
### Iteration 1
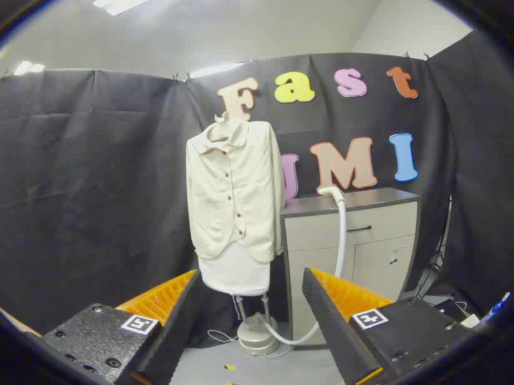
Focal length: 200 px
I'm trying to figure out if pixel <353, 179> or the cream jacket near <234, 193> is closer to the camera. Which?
the cream jacket near <234, 193>


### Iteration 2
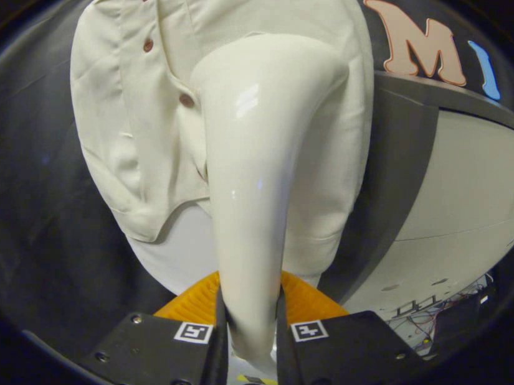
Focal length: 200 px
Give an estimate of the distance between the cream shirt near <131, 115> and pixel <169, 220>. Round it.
0.15 m

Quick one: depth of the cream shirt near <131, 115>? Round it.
0.16 m

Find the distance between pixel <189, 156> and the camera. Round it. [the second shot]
0.18 m

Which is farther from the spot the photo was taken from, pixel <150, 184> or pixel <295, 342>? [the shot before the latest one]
pixel <150, 184>

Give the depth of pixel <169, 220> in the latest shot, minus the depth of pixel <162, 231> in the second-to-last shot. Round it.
-0.82 m

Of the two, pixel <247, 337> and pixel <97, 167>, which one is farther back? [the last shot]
pixel <97, 167>

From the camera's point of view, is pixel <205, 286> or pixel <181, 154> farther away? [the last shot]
pixel <181, 154>

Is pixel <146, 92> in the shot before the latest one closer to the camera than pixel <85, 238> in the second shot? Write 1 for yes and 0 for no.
0

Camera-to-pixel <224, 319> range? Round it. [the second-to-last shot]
0.99 m

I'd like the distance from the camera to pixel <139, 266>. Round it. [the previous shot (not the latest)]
0.91 m

